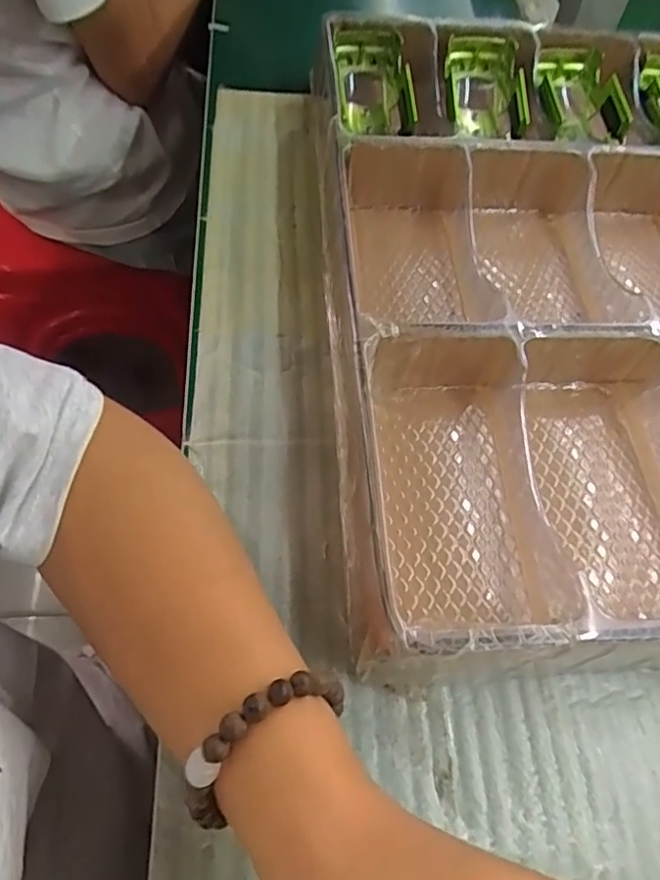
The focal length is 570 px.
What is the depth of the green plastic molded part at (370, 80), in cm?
43.0
